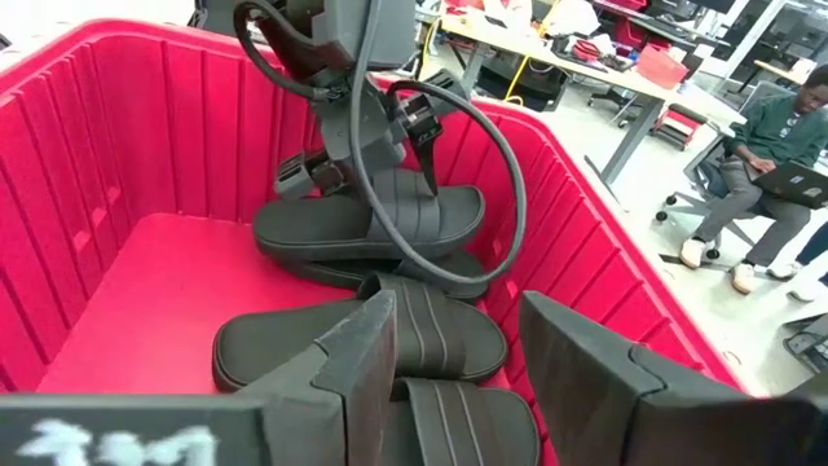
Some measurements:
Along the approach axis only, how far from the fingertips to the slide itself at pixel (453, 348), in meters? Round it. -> The slide itself at pixel (453, 348) lies ahead of the gripper tips, along the gripper axis, by 0.22 m.
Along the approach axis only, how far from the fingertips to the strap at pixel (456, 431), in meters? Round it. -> The strap at pixel (456, 431) lies ahead of the gripper tips, along the gripper axis, by 0.14 m.
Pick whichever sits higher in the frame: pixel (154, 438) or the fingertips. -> In the frame, the fingertips appear higher than pixel (154, 438).
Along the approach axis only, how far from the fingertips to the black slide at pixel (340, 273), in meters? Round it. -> The black slide at pixel (340, 273) lies ahead of the gripper tips, along the gripper axis, by 0.30 m.
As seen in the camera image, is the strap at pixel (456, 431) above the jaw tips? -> No.
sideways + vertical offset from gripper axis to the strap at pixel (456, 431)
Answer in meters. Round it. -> To center the strap at pixel (456, 431) on the tool axis, the gripper moves 0.02 m to the right and 0.18 m down.
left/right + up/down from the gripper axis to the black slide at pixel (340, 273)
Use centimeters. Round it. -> The in-plane displacement from the gripper axis to the black slide at pixel (340, 273) amounts to 9 cm to the left and 13 cm down.
